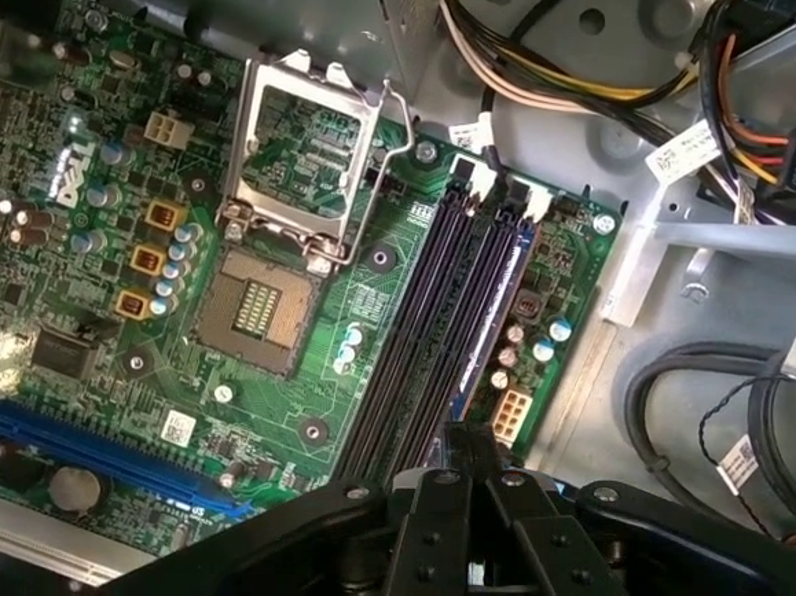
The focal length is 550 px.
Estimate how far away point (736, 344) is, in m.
0.217
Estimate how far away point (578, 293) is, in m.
0.209
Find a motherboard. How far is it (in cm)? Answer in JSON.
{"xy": [204, 359], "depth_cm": 21.4}
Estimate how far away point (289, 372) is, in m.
0.211
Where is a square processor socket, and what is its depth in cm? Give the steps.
Position in the image: (256, 313)
Edge pixels: (208, 293), (306, 329)
Apparent size = sqrt((306 - 208)**2 + (329 - 293)**2) = 104 px
Physical size ~ 4.0 cm
Distance from the camera = focal length * physical size / apparent size = 550 * 4.0 / 104 = 21.2 cm
